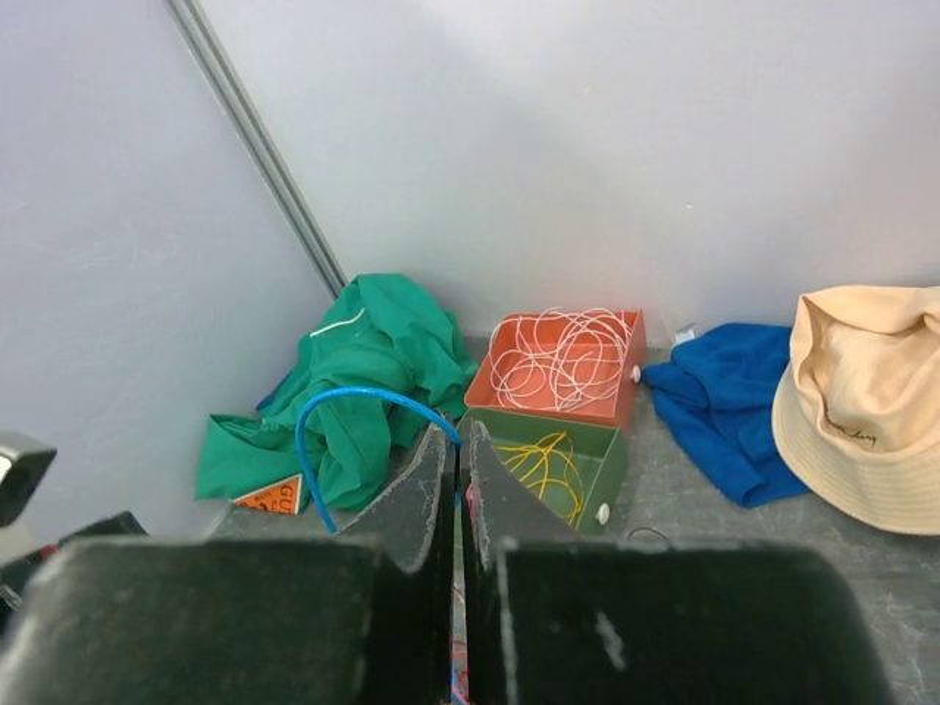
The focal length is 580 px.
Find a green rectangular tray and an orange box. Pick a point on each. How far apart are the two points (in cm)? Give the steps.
Green rectangular tray: at (592, 444), depth ≈ 65.7 cm
Orange box: at (517, 363), depth ≈ 81.7 cm
Difference in the image plane ≈ 11.5 cm
Depth difference = 81.7 - 65.7 = 16.0 cm
Total distance = √(difference in the image plane² + depth difference²) = √(11.5² + 16.0²) = 19.7 cm
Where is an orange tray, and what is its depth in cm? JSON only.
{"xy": [536, 397], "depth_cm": 77.4}
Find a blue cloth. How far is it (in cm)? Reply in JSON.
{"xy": [713, 395], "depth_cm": 63.9}
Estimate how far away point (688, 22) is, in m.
0.532
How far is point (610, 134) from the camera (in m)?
0.638
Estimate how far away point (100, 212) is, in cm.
70.6
